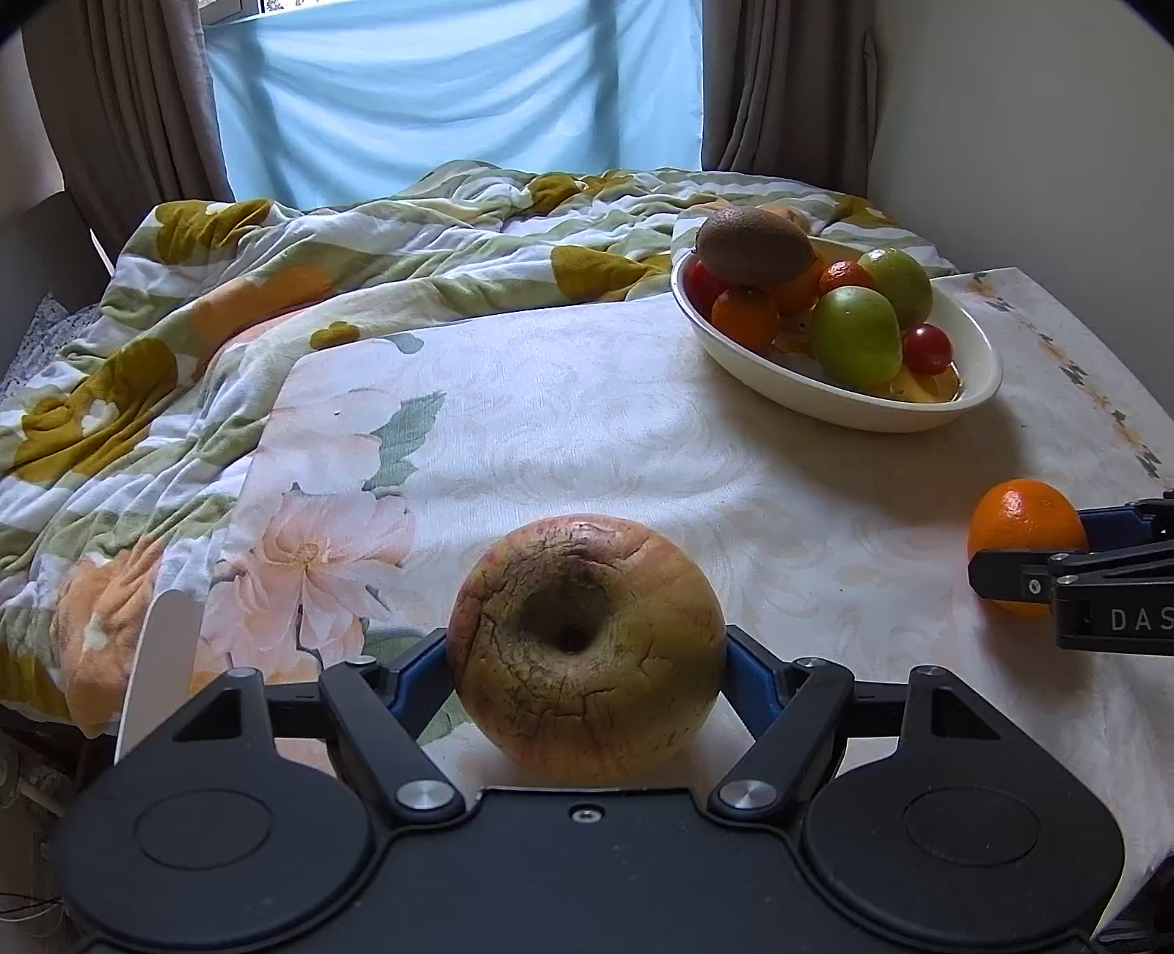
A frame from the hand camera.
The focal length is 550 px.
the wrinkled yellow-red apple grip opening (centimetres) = 6.2
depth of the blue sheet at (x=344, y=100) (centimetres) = 98.6
